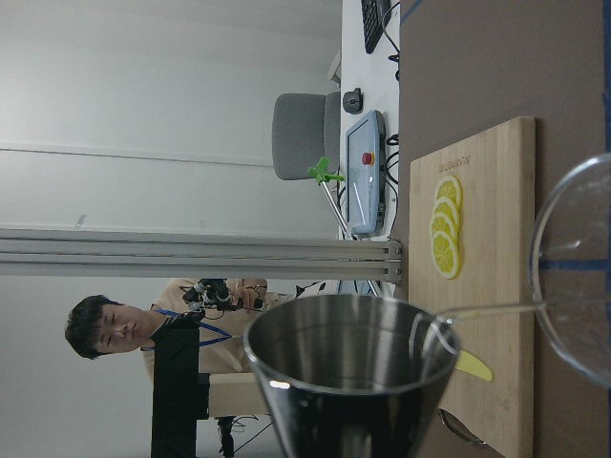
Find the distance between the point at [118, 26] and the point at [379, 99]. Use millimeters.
2072 millimeters
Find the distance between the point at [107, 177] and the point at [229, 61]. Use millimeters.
981 millimeters
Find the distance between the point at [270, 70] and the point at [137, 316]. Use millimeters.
1682 millimeters
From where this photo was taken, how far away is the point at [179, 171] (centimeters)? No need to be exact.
254 centimeters
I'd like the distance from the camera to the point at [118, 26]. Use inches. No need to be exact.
100 inches
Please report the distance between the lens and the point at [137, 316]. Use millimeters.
1736 millimeters
